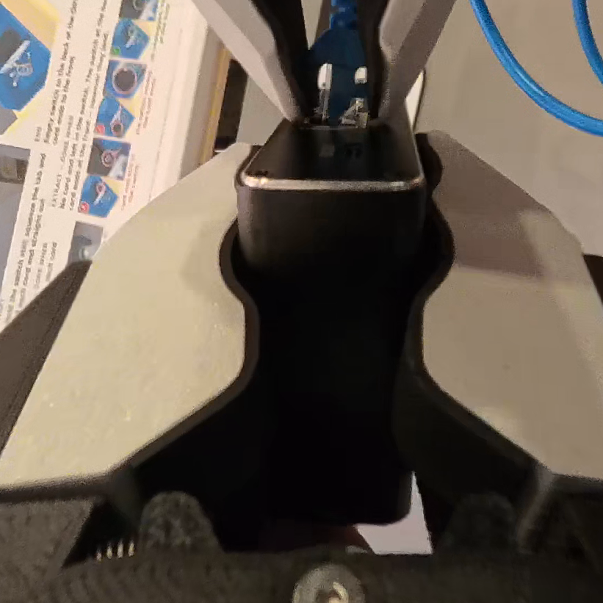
The z-distance from the camera to the surface at (178, 349) is three inches.
distance from the surface at (375, 328) to the surface at (401, 168) is roughly one inch
From the viewpoint of this photo, the surface at (401, 168) is three inches away.
The distance from the camera to the surface at (439, 230) comes out to four inches.
The camera is separated from the surface at (375, 328) by four inches.
